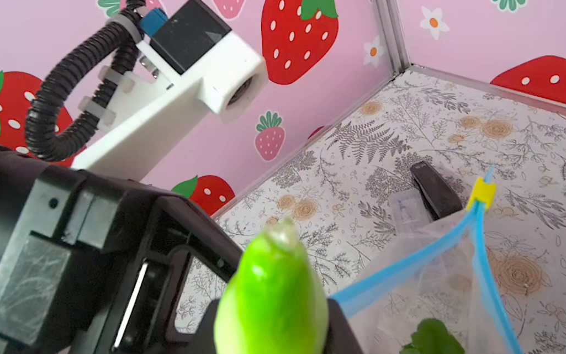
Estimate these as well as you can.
How far back from the lens is the spot at (332,152)?
A. 1313 millimetres B. 660 millimetres
Answer: B
For the spot at (98,12) and the spot at (265,295), how much farther from the camera is the first?
A. 428 millimetres B. 1123 millimetres C. 1820 millimetres D. 693 millimetres
Answer: A
How far is the spot at (98,12) from the spot at (129,70)?
A. 418 millimetres B. 2385 millimetres C. 747 millimetres D. 1335 millimetres
Answer: A
From the camera, how far is the spot at (562,204)?
A. 441 millimetres B. 252 millimetres C. 143 millimetres D. 82 millimetres
Answer: A
